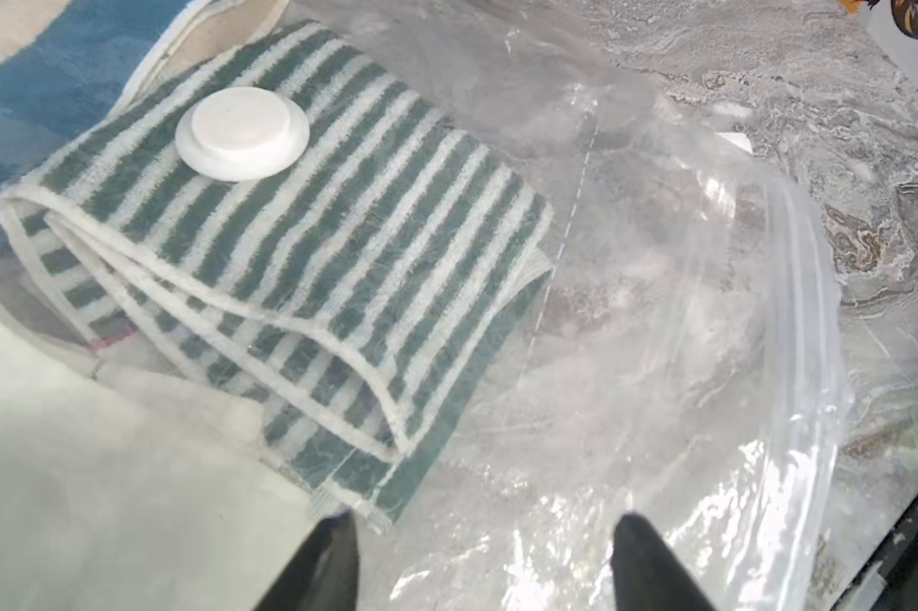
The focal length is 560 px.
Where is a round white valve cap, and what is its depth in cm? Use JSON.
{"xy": [243, 130], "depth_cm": 24.0}
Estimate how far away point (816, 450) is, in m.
0.321
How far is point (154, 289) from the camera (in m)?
0.221
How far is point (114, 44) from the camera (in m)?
0.254
